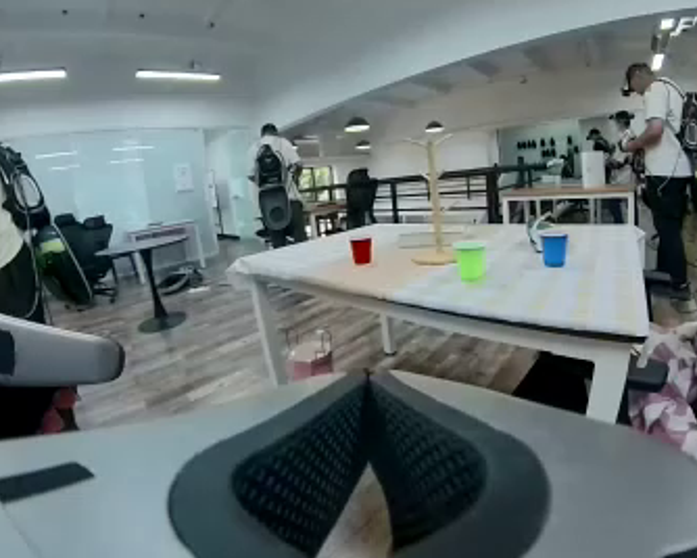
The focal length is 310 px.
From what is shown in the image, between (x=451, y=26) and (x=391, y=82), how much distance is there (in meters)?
1.043

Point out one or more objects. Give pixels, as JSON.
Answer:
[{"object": "mug tree", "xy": [435, 203]}]

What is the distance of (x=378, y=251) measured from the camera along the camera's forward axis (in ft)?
3.641

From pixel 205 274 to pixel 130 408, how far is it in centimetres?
318.0

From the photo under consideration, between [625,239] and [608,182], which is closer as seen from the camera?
[625,239]

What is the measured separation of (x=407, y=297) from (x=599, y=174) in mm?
2843

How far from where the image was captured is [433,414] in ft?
0.273

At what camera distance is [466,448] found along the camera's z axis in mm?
70

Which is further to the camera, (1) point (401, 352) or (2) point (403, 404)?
(1) point (401, 352)

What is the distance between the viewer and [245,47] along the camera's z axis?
14.269ft

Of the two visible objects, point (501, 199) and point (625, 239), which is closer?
point (625, 239)

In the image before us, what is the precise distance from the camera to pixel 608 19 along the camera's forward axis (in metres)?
1.679

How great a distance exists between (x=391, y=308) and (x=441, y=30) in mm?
3608

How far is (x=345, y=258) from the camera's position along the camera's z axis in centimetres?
108.6

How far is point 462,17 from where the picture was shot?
2.556 meters

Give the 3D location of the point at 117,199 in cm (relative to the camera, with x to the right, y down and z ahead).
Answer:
(-385.1, -116.1, 452.2)

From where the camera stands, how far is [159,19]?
3.139 metres

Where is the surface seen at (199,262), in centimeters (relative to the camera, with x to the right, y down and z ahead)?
(-260.4, -22.9, 529.8)
